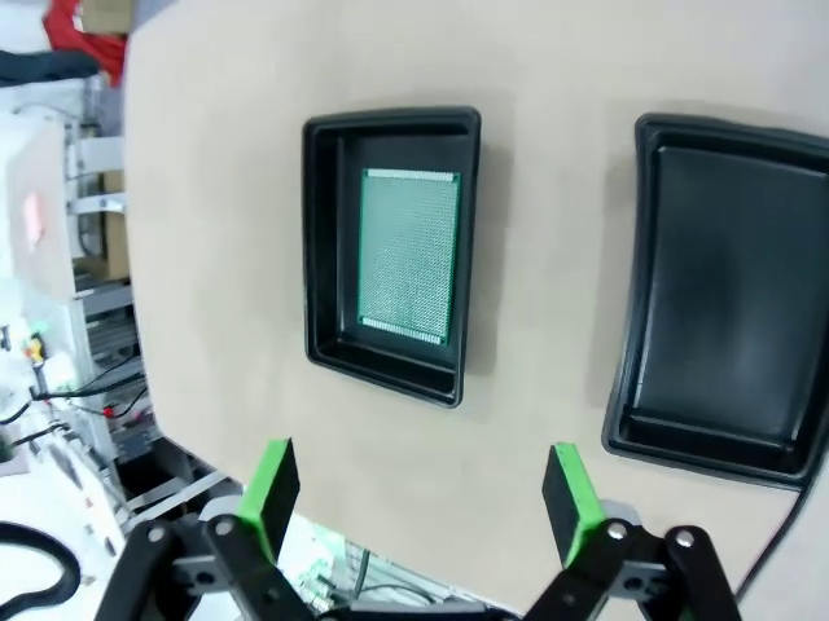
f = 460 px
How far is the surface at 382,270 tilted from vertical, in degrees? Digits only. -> 89
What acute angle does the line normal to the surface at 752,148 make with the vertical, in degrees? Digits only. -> 75
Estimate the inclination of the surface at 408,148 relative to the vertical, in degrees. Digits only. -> 88
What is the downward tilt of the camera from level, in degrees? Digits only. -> 56
